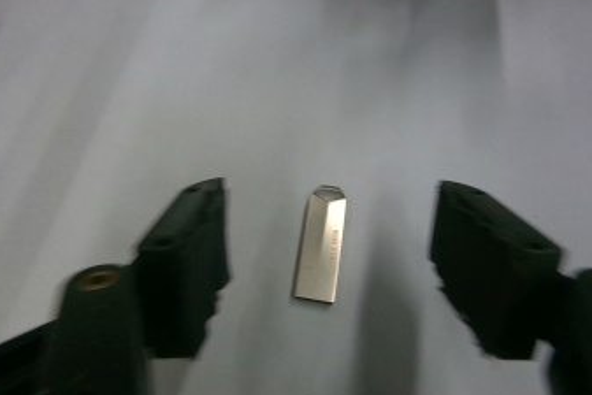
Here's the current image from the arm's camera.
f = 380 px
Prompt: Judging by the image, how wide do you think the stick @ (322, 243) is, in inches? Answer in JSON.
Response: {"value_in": 0.5}

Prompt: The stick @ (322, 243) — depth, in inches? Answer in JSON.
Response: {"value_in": 4.9}

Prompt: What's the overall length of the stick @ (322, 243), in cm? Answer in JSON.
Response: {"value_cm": 3.9}

